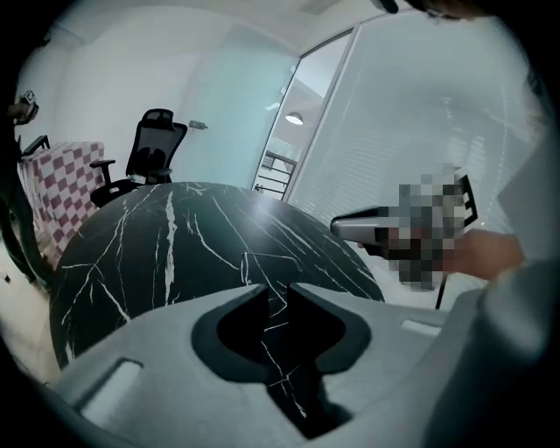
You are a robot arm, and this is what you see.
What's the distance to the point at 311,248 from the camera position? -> I'd say 0.38 meters.
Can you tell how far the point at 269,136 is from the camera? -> About 1.55 meters.
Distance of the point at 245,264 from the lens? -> Maybe 0.24 meters.
